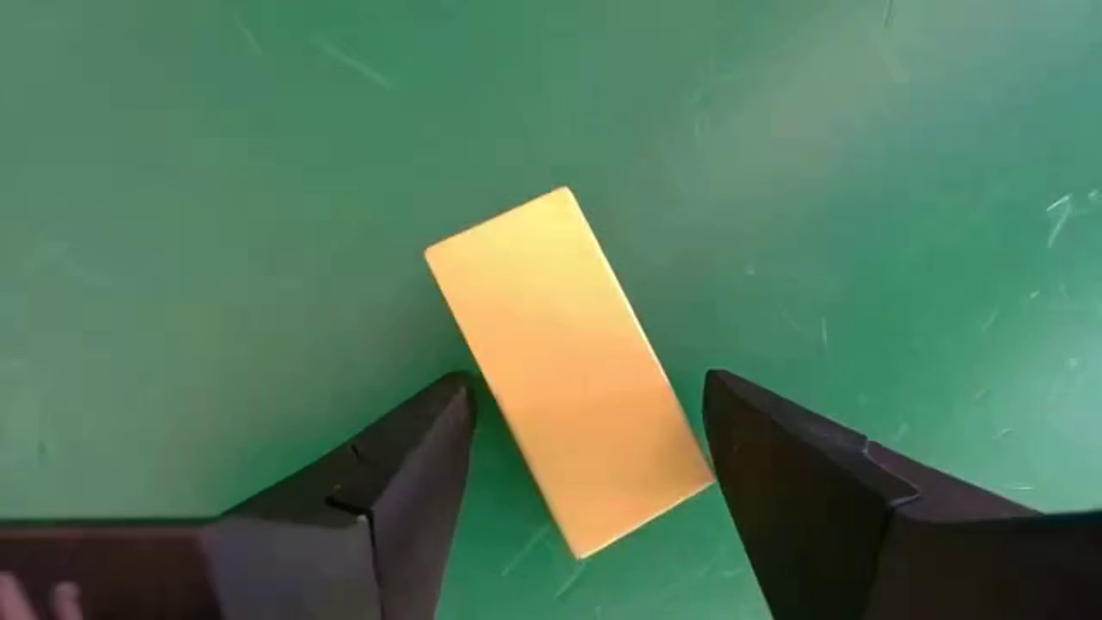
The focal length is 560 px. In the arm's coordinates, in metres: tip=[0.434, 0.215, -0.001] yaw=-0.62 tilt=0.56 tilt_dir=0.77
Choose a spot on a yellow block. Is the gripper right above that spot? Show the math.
Yellow block: pixel (569, 372)
Spot straight below the gripper: (601, 401)
Offset right in the picture ≈ -0.009 m
Offset up in the picture ≈ 0.004 m
Picture right, in the arm's axes = (cos(yaw), sin(yaw)) = (cos(-0.62), sin(-0.62)) = (0.814, -0.581)
Picture up, in the arm's axes = (-sin(yaw), cos(yaw)) = (0.581, 0.814)
Move = offset right * picture right + offset up * picture up = -0.009 * (0.814, -0.581) + 0.004 * (0.581, 0.814) = (-0.005, 0.008) m
Target = tip + move = (0.434, 0.215) + (-0.005, 0.008) = (0.429, 0.223) m
Length of the move = sqrt((-0.005)^2 + 0.008^2) = 0.009 m
Lined up (within 0.02 m)? 0.009 < 0.02, so yes
